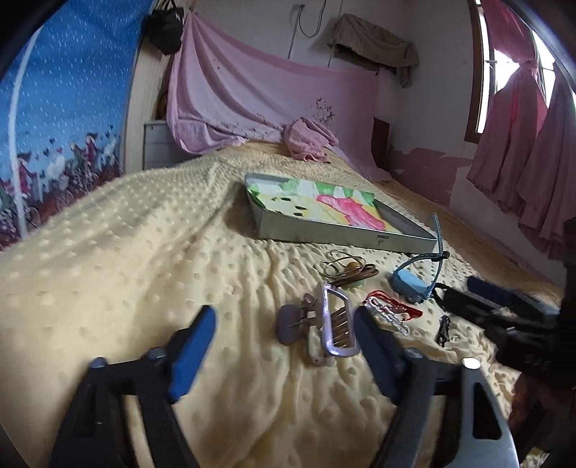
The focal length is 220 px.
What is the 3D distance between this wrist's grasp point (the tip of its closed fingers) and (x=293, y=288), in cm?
6.6

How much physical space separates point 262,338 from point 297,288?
0.211 ft

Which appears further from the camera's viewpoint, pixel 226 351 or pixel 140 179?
pixel 140 179

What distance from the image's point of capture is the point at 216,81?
116.4cm

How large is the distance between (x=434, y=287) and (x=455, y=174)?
1.277 m

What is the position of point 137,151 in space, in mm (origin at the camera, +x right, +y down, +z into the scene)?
(-921, -625, 1063)

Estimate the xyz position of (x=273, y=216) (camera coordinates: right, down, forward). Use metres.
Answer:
(-0.012, -0.039, 0.255)

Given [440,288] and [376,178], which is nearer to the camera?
[440,288]

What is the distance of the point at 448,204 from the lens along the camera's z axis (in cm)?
109.8

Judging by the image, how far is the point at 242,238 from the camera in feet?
0.861

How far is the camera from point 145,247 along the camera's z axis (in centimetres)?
16.9

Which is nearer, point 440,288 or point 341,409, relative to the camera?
point 341,409

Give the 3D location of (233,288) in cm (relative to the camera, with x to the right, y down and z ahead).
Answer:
(-4.2, 3.1, 17.9)

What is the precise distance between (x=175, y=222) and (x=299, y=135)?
120.3 cm

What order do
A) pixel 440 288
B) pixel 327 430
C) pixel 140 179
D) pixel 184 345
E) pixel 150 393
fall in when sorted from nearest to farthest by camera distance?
pixel 150 393 < pixel 184 345 < pixel 327 430 < pixel 440 288 < pixel 140 179

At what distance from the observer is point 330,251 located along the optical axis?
268 mm

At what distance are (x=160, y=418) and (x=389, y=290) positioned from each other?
0.250m

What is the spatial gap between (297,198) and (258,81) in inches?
57.36

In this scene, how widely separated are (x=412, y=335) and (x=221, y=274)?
0.616 feet

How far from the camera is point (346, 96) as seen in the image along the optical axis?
147.1 cm

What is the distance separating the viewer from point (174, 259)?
183mm

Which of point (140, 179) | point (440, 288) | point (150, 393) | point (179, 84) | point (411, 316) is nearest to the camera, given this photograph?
point (150, 393)

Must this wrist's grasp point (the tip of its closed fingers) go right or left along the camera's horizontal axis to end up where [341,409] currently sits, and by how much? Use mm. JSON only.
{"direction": "right", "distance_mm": 38}

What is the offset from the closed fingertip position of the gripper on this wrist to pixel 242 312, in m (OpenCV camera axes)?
(-0.032, 0.012, 0.030)

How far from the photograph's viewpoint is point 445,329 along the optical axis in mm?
191

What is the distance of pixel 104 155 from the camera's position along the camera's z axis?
64.7 centimetres

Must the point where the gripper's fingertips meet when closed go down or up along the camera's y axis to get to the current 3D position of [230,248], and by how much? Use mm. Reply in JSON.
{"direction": "up", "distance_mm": 37}
